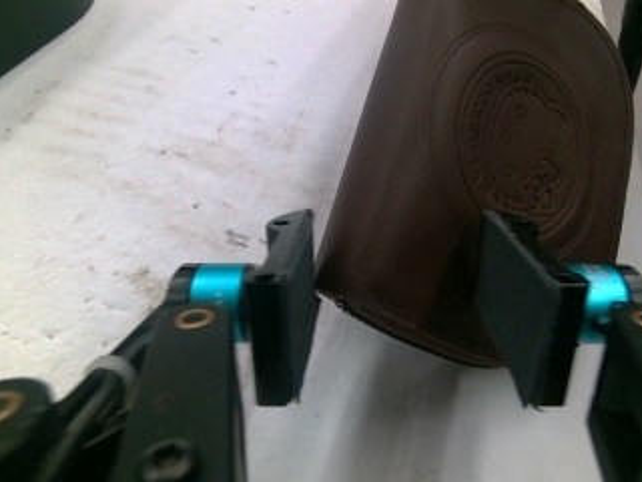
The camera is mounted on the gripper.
depth from camera for the point at (91, 129)
(a) 32 in
(b) 67 in
(c) 15 in
(d) 7 in
d
Find out if the point at (570, 47) is farther than 4 in from the camera
(a) Yes
(b) No
a
The point at (482, 398) to the point at (412, 332), how far?
2 in
Which one is less deep in the scene, the point at (412, 332) or the point at (153, 149)?
(a) the point at (153, 149)
(b) the point at (412, 332)
b
If I'm looking through this camera, how far away is the point at (39, 81)?
(a) 3 in
(b) 2 in
(c) 4 in
(d) 8 in
d
What's the as-the-crow-flies distance from the point at (153, 149) to the point at (91, 129)?
(a) 1 in
(b) 2 in
a
